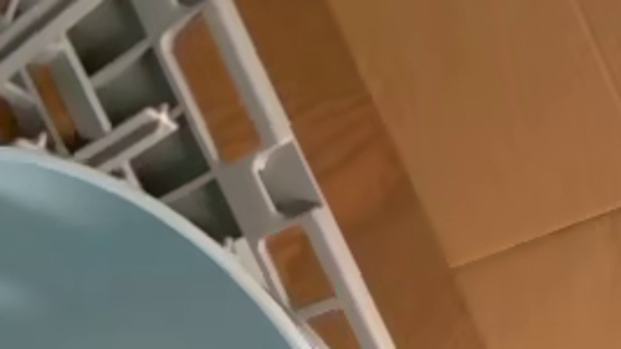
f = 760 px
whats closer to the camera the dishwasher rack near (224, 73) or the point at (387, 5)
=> The dishwasher rack near (224, 73).
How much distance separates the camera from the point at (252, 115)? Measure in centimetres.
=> 32.0 centimetres.
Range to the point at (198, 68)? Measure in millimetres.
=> 337 millimetres.
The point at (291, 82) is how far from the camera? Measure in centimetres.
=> 51.3 centimetres.
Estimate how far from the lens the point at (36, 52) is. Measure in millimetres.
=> 321 millimetres.
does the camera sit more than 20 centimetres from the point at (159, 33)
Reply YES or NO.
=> YES.
